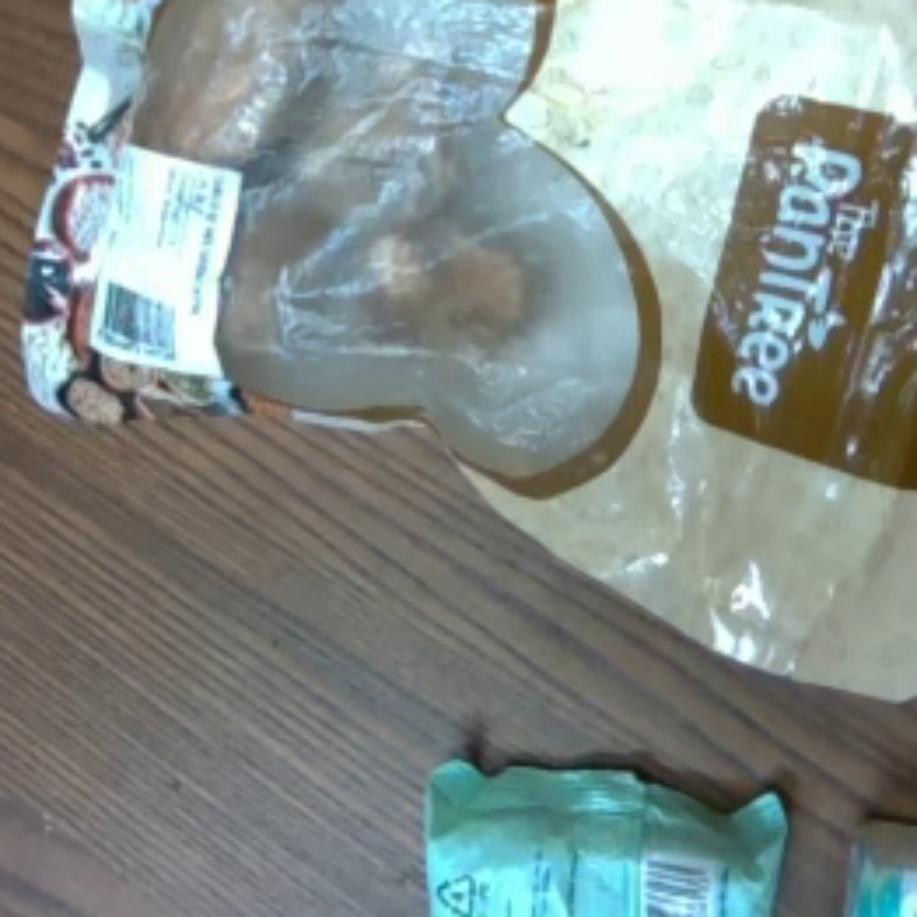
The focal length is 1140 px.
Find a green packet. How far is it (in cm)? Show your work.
Position in the image: (586, 859)
Opposite edges: (428, 854), (782, 854)
Size in pixels = 782 - 428 = 354 px
Real size ≈ 7.8 cm
Distance = focal length · real size / size in pixels = 1140 · 7.8 / 354 = 25.1 cm
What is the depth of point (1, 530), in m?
0.31
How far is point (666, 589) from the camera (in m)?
0.23
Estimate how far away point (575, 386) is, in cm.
23.3
